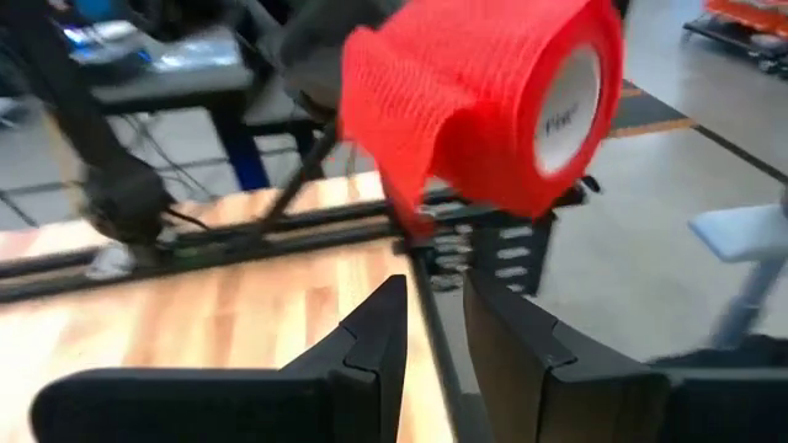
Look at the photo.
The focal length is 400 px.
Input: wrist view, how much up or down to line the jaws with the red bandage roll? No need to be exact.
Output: 0.06 m up
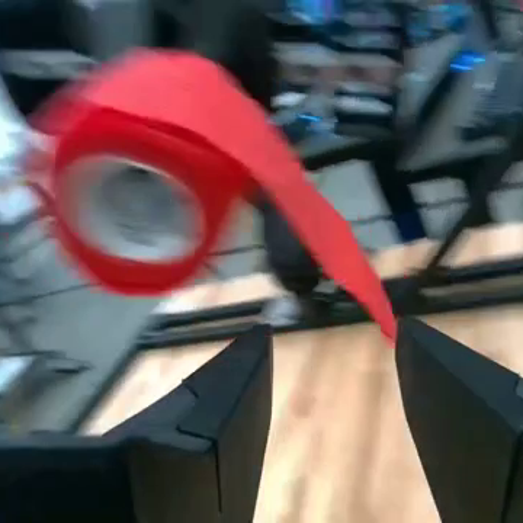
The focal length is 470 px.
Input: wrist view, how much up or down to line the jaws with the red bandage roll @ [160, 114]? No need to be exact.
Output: 0.05 m up
